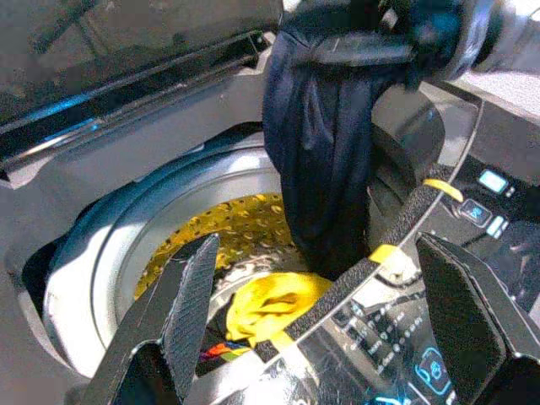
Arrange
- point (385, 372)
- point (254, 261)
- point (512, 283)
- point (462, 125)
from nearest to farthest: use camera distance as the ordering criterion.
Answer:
point (385, 372) < point (512, 283) < point (462, 125) < point (254, 261)

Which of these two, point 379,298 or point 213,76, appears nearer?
point 379,298

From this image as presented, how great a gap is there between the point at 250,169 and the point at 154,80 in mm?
197

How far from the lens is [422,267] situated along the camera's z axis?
4.14 inches

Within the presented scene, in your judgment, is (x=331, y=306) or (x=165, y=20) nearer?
(x=331, y=306)

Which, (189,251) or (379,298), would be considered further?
(379,298)

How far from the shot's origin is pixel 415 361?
0.171 meters

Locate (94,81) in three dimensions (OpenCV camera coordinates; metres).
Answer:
(-0.180, -0.122, 0.345)

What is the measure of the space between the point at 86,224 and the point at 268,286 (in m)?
0.321

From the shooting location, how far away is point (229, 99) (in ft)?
1.468

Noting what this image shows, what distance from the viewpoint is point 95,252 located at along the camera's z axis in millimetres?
400

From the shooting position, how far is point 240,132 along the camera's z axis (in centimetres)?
51.0

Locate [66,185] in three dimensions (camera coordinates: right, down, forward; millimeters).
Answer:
(-207, -16, 341)

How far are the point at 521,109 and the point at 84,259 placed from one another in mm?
463

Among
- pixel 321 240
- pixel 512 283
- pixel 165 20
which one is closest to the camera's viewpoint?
pixel 512 283

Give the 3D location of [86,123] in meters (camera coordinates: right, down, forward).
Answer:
(-0.189, -0.079, 0.347)

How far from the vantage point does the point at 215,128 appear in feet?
1.497

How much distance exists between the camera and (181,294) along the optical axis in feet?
0.258

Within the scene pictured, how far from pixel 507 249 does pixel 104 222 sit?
1.343 feet

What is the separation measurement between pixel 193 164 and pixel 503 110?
379 mm

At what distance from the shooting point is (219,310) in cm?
67.3

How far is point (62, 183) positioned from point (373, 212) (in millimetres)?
348

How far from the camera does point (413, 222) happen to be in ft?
0.754
